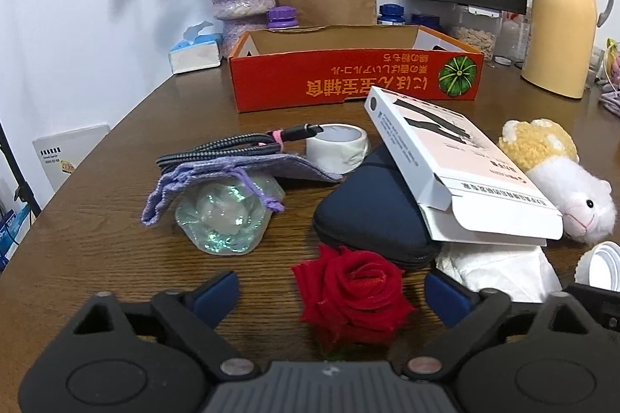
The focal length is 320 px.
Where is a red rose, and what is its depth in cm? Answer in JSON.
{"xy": [356, 294], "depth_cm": 13.4}
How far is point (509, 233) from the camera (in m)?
0.141
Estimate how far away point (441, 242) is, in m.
0.158
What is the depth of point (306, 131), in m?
0.215
